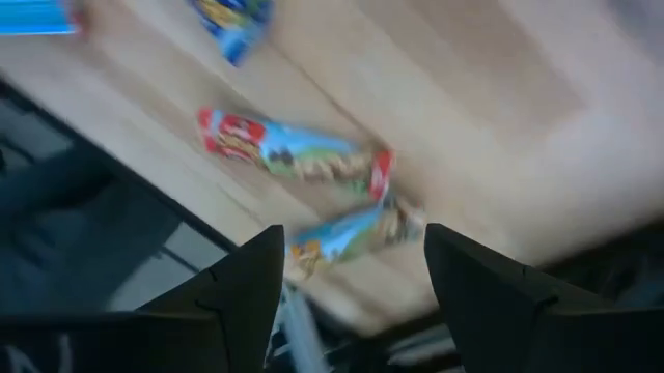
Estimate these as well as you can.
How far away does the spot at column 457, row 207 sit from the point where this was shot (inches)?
8.9in from the camera.

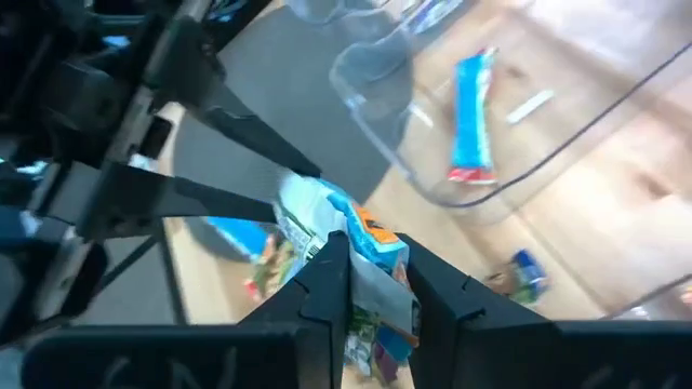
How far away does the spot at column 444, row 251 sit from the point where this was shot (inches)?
12.0in from the camera.

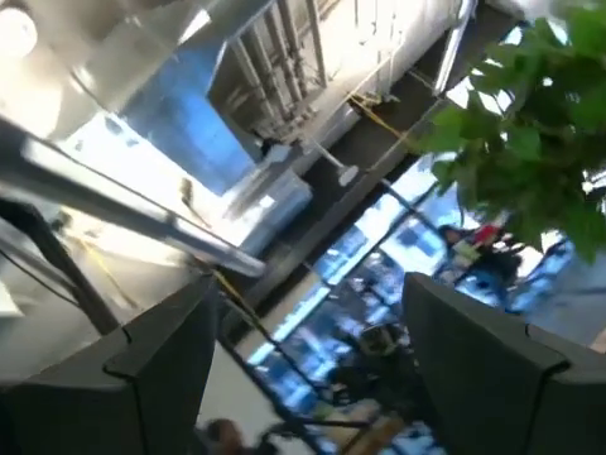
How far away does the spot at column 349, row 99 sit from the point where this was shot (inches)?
177.5in from the camera.

